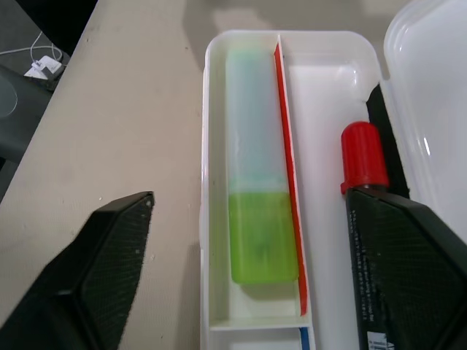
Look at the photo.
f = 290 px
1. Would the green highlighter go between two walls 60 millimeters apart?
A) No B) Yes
B
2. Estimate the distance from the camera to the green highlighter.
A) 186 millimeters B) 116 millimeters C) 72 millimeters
B
